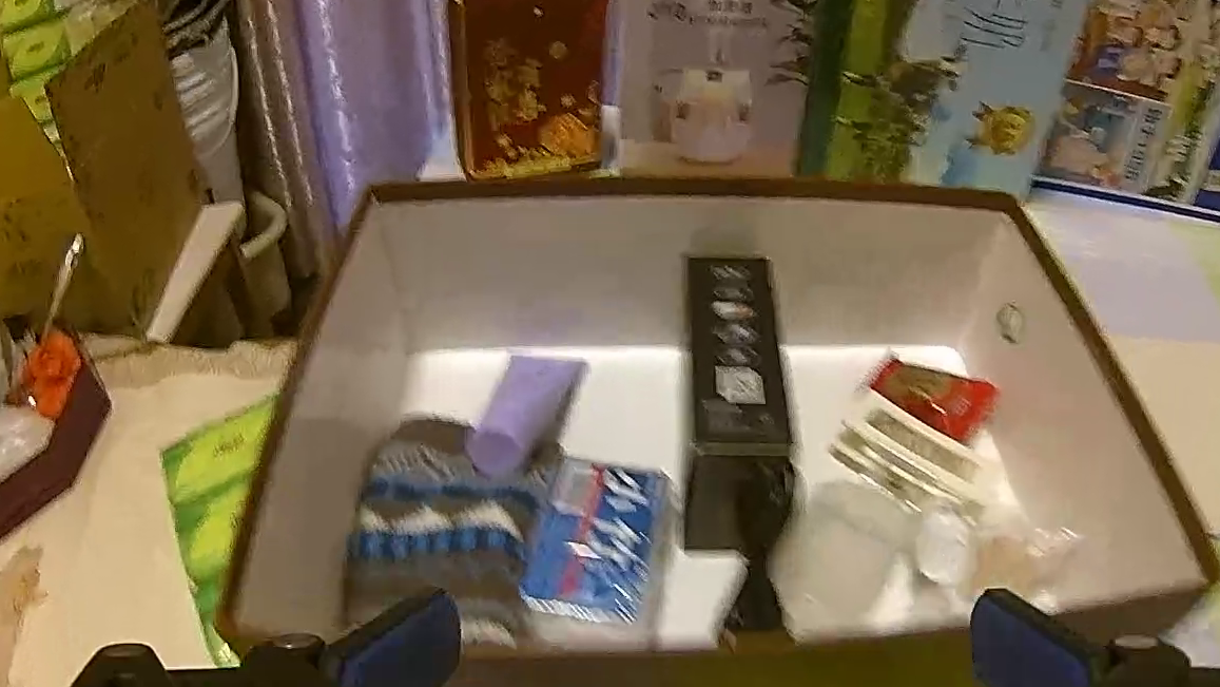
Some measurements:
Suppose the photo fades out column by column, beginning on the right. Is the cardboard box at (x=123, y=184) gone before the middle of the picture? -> No
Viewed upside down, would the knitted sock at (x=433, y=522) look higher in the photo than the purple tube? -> Yes
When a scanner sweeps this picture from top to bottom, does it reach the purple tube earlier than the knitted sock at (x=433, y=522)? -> Yes
